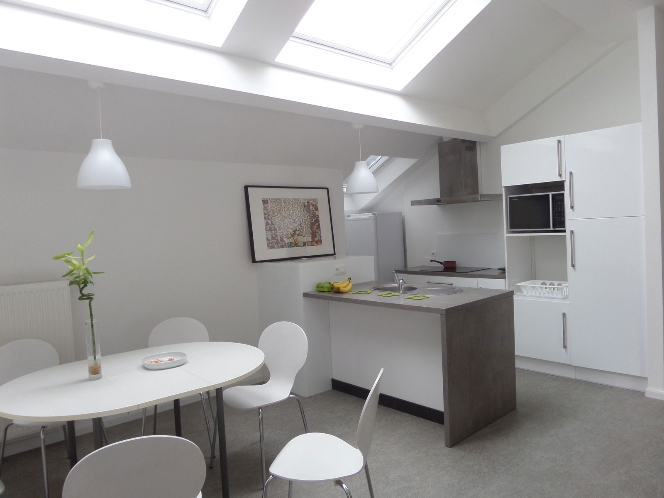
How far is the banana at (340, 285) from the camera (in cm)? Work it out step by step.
Edges: (332, 289), (352, 284)
Physical span ≈ 18.7 cm
Apparent span = √((352 − 332)² + (289 − 284)²) = 21 px
Focal length ≈ 460 px
Distance = focal length × physical span ÷ apparent span = 460 × 18.7 ÷ 21 = 409.6 cm
